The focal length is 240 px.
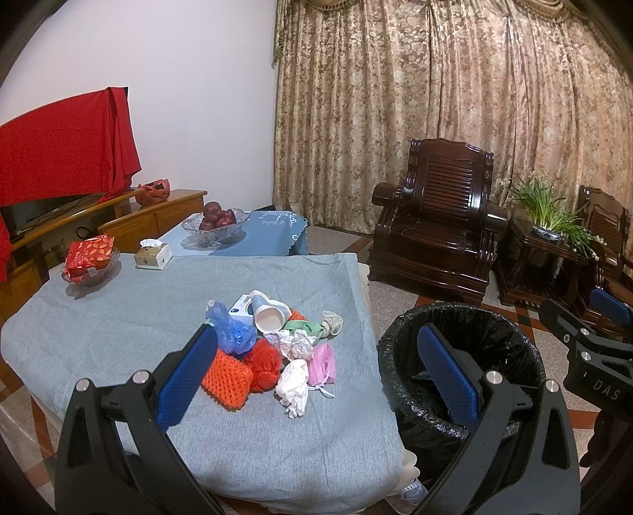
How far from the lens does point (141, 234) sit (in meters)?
1.189

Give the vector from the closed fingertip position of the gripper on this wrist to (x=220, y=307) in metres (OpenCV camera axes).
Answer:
(-0.139, 0.033, 0.195)

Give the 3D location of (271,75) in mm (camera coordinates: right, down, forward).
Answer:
(-540, -2133, 2187)

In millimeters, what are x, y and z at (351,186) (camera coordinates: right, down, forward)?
(327, -728, 2337)

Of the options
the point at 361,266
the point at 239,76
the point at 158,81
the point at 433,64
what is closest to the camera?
the point at 361,266

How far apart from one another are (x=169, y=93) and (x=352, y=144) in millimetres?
1746

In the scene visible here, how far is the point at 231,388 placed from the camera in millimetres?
287

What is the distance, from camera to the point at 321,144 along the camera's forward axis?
7.551 feet

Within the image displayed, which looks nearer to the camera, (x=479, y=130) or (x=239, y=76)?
(x=479, y=130)

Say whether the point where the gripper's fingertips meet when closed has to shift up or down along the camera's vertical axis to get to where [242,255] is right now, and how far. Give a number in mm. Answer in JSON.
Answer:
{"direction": "up", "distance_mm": 49}

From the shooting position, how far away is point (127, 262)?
2.322 ft

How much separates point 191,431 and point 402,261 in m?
1.387

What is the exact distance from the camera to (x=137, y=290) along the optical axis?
55.8cm

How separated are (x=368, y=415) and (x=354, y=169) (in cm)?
227.4

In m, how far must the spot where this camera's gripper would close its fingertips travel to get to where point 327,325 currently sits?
0.325

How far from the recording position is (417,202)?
5.826 feet

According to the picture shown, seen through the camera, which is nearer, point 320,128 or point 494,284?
point 494,284

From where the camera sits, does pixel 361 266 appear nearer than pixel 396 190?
Yes

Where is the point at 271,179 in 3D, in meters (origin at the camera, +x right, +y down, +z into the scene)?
(-0.554, -0.945, 2.727)

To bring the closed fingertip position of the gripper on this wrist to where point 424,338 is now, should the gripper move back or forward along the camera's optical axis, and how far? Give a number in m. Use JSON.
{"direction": "back", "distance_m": 0.027}

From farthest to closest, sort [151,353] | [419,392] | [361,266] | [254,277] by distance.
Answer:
[361,266]
[254,277]
[419,392]
[151,353]

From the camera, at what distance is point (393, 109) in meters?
1.799

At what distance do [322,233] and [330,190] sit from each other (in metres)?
0.461

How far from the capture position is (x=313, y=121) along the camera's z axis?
87.32 inches

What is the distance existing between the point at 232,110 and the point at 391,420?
2545mm

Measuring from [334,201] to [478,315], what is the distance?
7.092 feet

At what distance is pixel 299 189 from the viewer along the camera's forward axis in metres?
2.625
